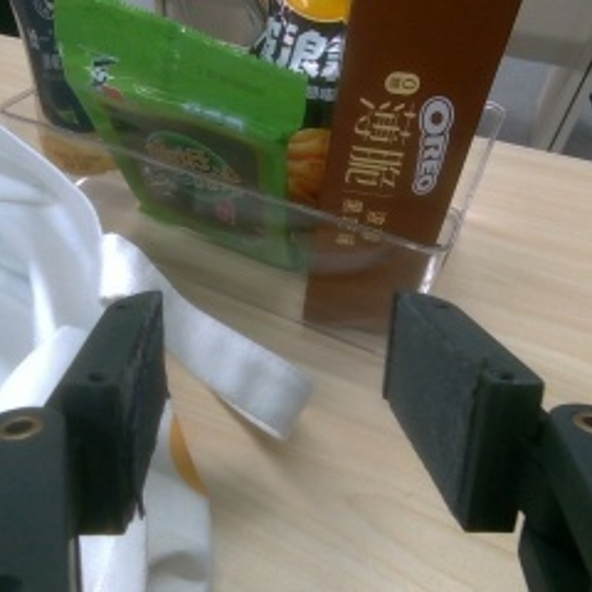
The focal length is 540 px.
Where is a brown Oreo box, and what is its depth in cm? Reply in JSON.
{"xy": [423, 45], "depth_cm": 18.3}
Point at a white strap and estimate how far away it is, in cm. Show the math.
Pixel: (262, 388)
Opposite edges: (178, 359), (211, 316)
Span in the image = sqrt((211 - 178)^2 + (359 - 316)^2) = 54 px
True span: about 1.9 cm
Distance = focal length * true span / span in the image = 540 * 1.9 / 54 = 19.0 cm
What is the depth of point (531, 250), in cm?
34.6
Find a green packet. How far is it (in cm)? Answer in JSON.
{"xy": [196, 107], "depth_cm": 21.4}
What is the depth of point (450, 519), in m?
0.221
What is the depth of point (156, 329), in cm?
9.8
